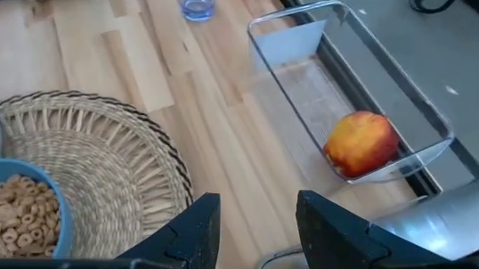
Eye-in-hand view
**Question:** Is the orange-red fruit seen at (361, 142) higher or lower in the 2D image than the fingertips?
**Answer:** The orange-red fruit seen at (361, 142) is higher in the 2D image.

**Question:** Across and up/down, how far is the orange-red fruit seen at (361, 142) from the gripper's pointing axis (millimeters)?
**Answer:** Move 137 millimeters to the right and 54 millimeters down.

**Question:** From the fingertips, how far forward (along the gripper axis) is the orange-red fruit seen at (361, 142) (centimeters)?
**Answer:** 22.0 centimeters ahead.

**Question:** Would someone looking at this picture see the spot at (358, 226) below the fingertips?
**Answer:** Yes.

